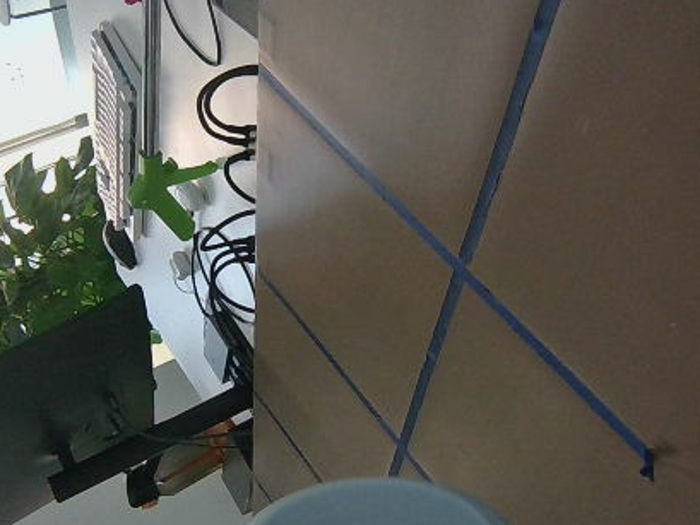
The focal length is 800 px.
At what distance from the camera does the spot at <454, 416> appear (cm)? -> 59.0
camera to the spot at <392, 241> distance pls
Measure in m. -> 0.560
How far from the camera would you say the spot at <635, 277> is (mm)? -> 390
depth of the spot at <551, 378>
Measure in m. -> 0.476
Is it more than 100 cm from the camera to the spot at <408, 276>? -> no
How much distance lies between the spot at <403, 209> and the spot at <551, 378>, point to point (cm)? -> 14.6
